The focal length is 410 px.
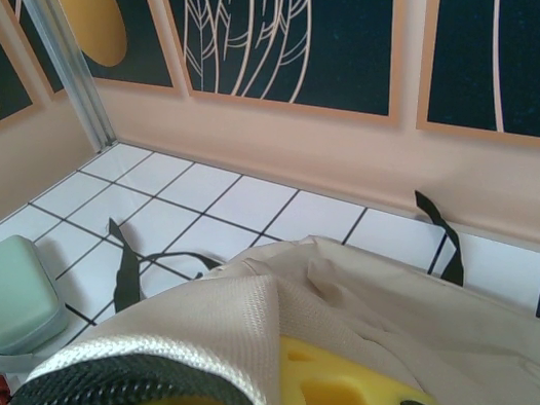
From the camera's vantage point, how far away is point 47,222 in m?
0.603

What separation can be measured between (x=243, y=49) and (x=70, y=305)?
0.382 metres

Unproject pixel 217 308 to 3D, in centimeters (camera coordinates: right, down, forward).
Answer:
(-1.0, 2.0, 7.6)

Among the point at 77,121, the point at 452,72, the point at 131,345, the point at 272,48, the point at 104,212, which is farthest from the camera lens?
the point at 77,121

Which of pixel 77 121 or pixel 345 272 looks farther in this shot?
pixel 77 121

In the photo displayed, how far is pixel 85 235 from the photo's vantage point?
0.565m

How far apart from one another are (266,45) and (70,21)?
401 mm

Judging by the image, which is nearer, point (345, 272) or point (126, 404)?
point (126, 404)

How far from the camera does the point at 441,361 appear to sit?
0.334m

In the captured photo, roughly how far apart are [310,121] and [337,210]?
12.2 cm

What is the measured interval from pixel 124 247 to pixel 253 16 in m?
0.334

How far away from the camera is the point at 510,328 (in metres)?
0.357

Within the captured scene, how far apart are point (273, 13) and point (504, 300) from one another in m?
0.393

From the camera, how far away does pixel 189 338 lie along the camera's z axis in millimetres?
62

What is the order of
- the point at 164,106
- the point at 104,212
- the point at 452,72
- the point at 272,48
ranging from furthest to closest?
the point at 164,106, the point at 104,212, the point at 272,48, the point at 452,72

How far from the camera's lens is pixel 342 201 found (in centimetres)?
54.1

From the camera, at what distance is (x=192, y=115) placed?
66.0cm

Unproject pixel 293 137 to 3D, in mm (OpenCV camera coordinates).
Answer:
(32, -91, 573)

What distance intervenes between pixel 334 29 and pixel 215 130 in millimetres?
269

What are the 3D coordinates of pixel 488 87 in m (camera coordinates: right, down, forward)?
(0.212, -0.111, 0.400)

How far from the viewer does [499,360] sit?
1.109ft

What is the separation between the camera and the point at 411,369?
1.035ft

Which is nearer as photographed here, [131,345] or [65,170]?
[131,345]
